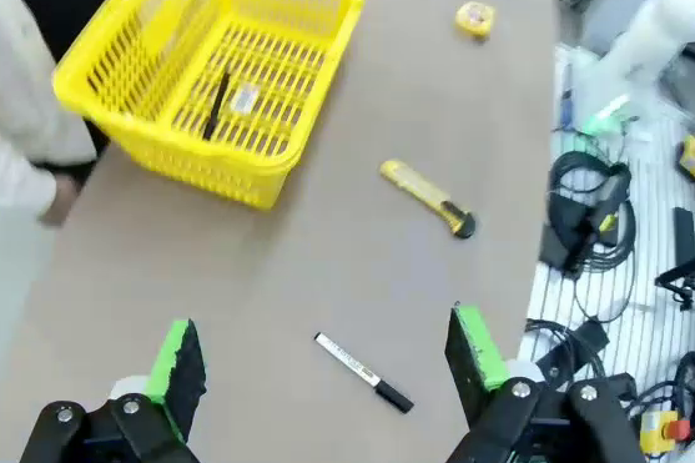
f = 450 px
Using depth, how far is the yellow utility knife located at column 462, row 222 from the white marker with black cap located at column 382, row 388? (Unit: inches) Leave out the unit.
8.9
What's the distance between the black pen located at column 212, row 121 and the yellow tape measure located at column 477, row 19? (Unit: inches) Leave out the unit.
18.1
